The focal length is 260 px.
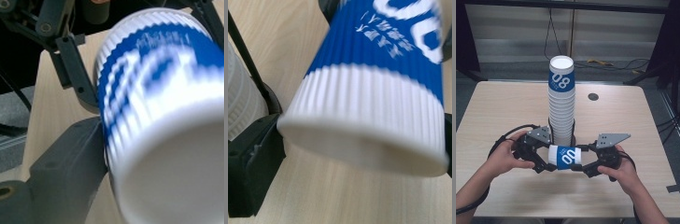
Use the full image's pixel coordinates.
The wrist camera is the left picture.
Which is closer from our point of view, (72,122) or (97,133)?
(97,133)

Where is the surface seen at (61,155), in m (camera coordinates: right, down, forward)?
(-0.013, 0.012, 0.074)

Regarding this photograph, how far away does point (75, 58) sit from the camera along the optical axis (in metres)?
0.136

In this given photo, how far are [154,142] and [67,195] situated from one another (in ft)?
0.091

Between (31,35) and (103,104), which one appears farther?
(31,35)

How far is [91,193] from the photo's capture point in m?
0.079

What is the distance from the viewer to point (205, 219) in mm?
77

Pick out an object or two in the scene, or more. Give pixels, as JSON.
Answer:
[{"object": "cup", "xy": [184, 140]}]

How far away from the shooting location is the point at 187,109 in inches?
2.90

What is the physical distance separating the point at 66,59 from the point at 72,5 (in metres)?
0.036

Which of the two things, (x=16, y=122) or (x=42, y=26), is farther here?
(x=16, y=122)

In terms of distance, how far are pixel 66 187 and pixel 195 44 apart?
0.070m

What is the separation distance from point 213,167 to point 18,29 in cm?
12.3

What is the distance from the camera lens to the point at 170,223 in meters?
0.077

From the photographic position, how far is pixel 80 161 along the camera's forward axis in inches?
2.90

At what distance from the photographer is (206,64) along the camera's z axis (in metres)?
0.086

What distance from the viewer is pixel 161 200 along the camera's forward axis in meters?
0.074

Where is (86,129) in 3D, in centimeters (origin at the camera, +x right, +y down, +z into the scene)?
(-0.8, 0.6, 8.9)
